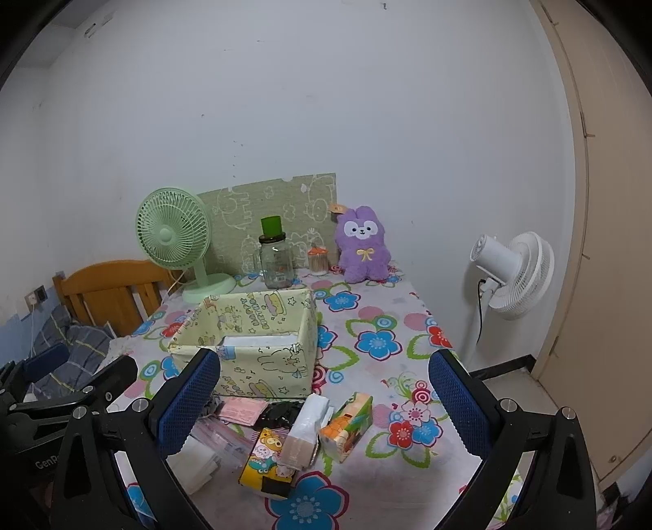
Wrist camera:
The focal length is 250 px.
(1) If image x increased to the left instead, would the x of the purple plush rabbit minus the x of the green desk fan be negative or positive?
Solution: negative
(2) If the purple plush rabbit is pushed straight away from the green desk fan, which way does the purple plush rabbit slide in the image, right or left?
Solution: right
